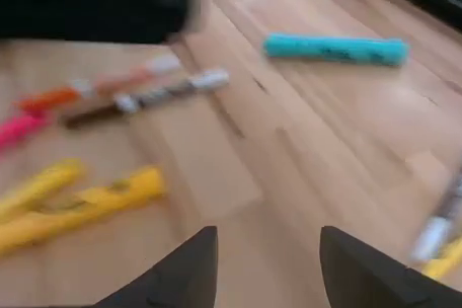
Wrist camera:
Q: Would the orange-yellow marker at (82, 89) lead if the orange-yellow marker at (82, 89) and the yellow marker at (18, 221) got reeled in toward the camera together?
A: no
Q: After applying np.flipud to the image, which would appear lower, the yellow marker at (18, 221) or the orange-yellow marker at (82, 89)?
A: the orange-yellow marker
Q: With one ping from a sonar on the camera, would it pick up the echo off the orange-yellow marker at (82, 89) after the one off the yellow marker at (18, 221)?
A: yes
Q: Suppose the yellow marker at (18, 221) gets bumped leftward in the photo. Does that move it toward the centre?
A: no
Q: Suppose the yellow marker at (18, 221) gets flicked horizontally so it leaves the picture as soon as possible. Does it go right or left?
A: left
